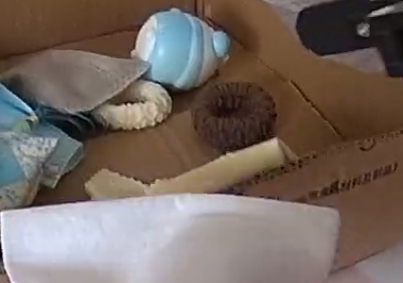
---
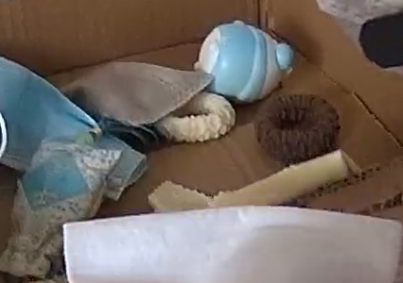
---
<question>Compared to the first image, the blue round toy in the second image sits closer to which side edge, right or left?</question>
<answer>right</answer>
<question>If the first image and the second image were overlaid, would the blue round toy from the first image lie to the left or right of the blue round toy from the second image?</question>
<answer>left</answer>
